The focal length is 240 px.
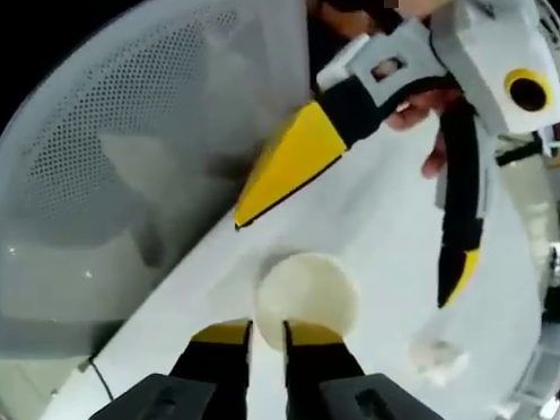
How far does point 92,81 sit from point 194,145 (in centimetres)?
11.5

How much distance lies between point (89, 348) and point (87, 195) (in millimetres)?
196

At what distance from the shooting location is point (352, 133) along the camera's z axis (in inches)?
3.16

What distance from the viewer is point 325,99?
77 millimetres

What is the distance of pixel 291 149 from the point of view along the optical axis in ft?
0.247

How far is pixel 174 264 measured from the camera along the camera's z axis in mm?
245

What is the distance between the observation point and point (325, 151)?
7.8 centimetres

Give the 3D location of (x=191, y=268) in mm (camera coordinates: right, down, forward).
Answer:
(-88, 58, 222)

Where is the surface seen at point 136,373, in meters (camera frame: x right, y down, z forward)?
(-0.161, 0.187, 0.188)

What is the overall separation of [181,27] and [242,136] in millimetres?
134

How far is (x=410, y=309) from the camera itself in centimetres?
26.9

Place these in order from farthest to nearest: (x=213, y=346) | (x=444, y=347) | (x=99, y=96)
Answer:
1. (x=444, y=347)
2. (x=99, y=96)
3. (x=213, y=346)

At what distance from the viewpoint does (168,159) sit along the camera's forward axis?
193 millimetres

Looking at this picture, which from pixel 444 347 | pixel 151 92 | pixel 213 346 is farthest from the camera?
pixel 444 347

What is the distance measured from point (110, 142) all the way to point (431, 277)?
1.309 ft

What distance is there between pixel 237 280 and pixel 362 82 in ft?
0.679

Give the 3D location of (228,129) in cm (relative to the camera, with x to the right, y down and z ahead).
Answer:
(-5.0, -8.0, 22.4)

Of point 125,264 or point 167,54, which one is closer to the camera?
point 167,54

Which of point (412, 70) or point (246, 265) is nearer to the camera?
point (412, 70)

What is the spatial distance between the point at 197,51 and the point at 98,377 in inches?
14.39

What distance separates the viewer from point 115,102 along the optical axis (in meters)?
0.125

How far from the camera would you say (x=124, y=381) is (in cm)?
18.2

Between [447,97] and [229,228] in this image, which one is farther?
[229,228]
